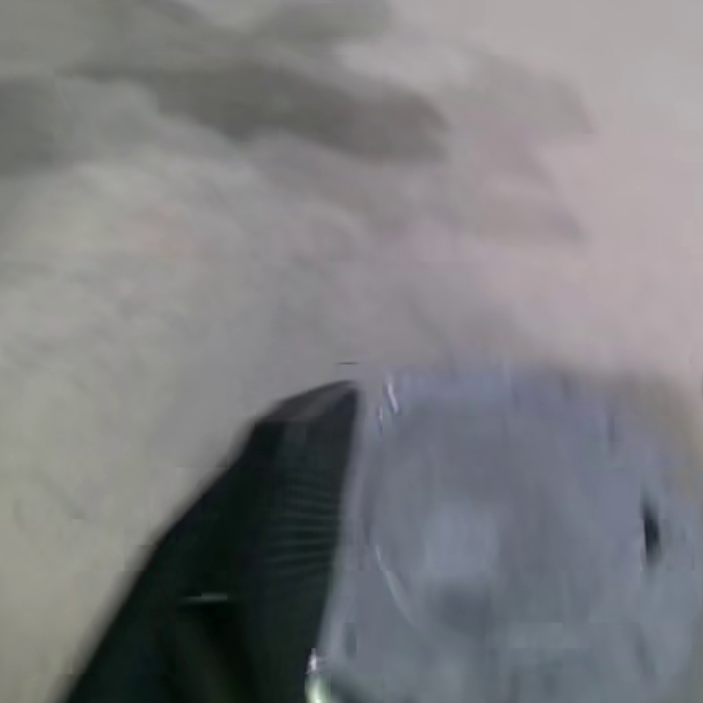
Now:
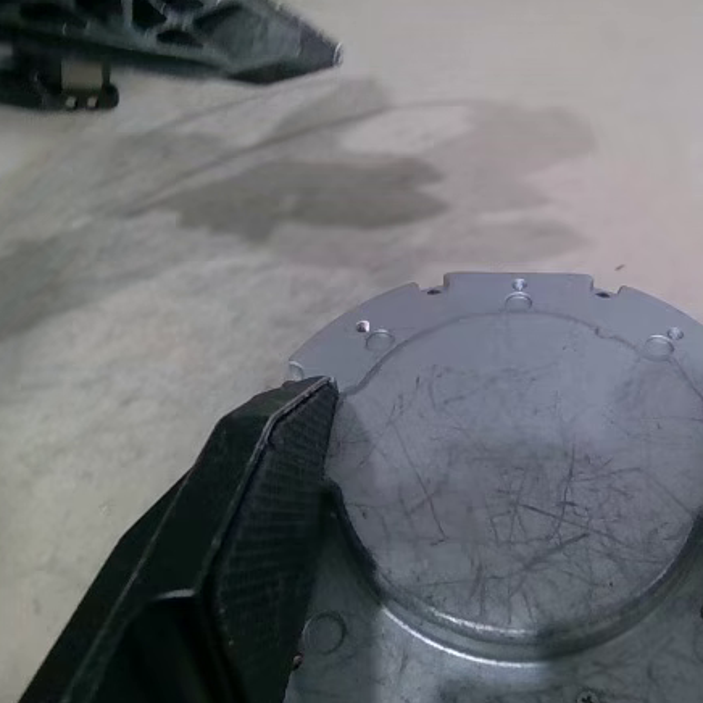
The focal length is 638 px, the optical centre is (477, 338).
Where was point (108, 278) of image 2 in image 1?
[111, 157]
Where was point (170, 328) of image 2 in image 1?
[178, 234]
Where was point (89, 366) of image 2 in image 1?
[85, 257]
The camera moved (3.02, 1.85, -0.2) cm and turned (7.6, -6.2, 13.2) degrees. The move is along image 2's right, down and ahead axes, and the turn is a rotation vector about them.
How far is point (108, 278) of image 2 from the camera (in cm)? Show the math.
Same point in image 1: (111, 157)
Lens distortion: small
With the camera's turn undone = (111, 157) rotated by (-7.6, 6.2, -13.2) degrees = (184, 326)
Disparity in x = 184 - 108 = 76 px
Pixels from centre = 184 - 477 = -293 px
Depth = (focal length × move right - pixels from centre × move ahead) / disparity = (638 × 3.02 - (-293) × (-0.2)) / 76 = (1926.76 - 58.6) / 76 = 1868.16 / 76 = 24.6 cm
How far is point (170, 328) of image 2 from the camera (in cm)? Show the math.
Same point in image 1: (178, 234)
Lens distortion: small
With the camera's turn undone = (178, 234) rotated by (-7.6, 6.2, -13.2) degrees = (254, 381)
Disparity in x = 254 - 170 = 84 px
Pixels from centre = 254 - 477 = -223 px
Depth = (focal length × move right - pixels from centre × move ahead) / disparity = (638 × 3.02 - (-223) × (-0.2)) / 84 = (1926.76 - 44.6) / 84 = 1882.16 / 84 = 22.4 cm
